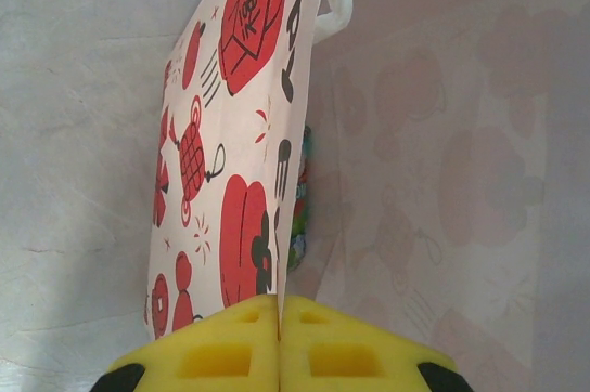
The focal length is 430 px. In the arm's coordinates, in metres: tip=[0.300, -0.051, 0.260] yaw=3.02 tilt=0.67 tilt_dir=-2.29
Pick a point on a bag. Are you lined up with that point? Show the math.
Bag: pixel (236, 66)
Spot straight below the gripper: (144, 231)
Gap right in the picture ≈ 0.002 m
Gap up in the picture ≈ 0.066 m
Picture right, in the arm's axes = (cos(yaw), sin(yaw)) = (cos(3.02), sin(3.02)) = (-0.993, 0.121)
Picture up, in the arm's axes = (-sin(yaw), cos(yaw)) = (-0.121, -0.993)
Move = gap right · picture right + gap up · picture up = 0.002 · (-0.993, 0.121) + 0.066 · (-0.121, -0.993) = (-0.010, -0.065) m
New position = tip + move = (0.300, -0.051) + (-0.010, -0.065) = (0.290, -0.116) m
Distance to move = √((-0.010)² + (-0.065)²) = 0.066 m
Lined up (within 0.02 m)? 0.066 ≥ 0.02, so no
